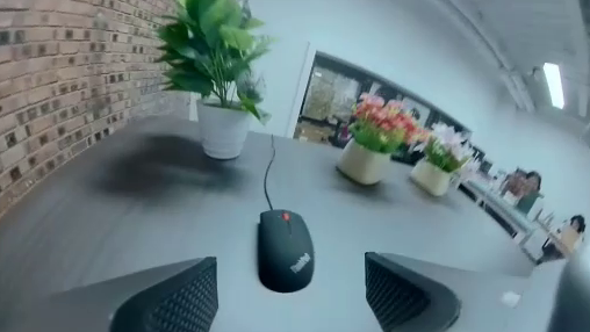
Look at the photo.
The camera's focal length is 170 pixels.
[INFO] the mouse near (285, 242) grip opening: 6.0 cm
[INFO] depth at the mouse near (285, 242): 18.5 cm
